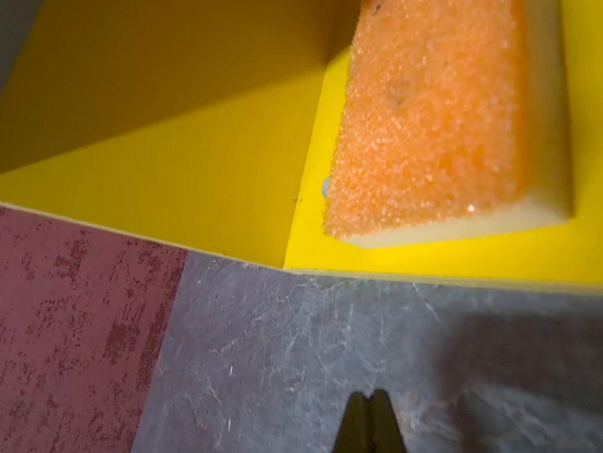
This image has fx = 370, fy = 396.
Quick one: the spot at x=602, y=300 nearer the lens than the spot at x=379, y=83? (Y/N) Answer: Y
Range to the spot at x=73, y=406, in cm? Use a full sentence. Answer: The spot at x=73, y=406 appears at a camera distance of 48.2 centimetres.
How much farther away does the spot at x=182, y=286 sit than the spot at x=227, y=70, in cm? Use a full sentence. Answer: The additional distance from the camera to the spot at x=182, y=286, beyond the spot at x=227, y=70, is 26.7 centimetres.
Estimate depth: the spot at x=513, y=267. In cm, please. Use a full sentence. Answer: In this image, the depth of the spot at x=513, y=267 is roughly 7.9 centimetres.
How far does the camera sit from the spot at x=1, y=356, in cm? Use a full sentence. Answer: The spot at x=1, y=356 appears at a camera distance of 45.8 centimetres.
